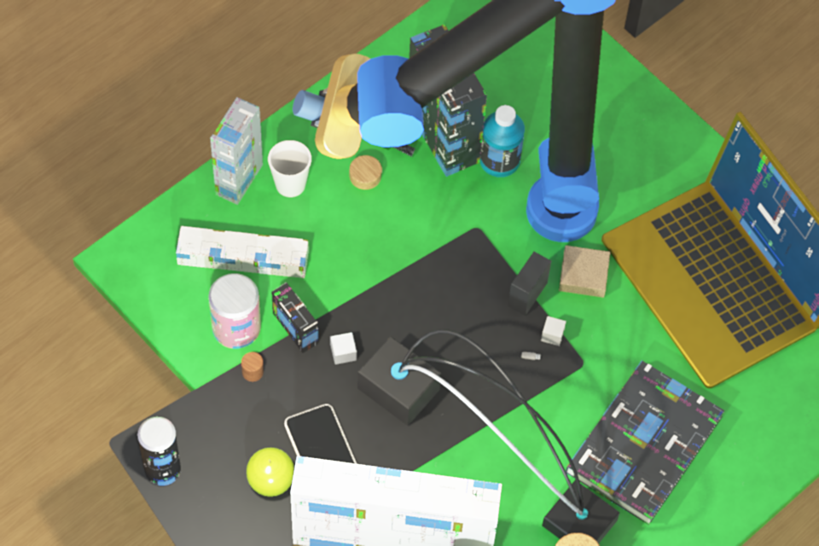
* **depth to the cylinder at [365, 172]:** 3.49 m
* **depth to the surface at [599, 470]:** 3.26 m
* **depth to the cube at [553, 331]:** 3.36 m
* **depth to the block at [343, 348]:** 3.33 m
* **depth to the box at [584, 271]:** 3.42 m
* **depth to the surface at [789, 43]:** 4.40 m
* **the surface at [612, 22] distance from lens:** 4.41 m
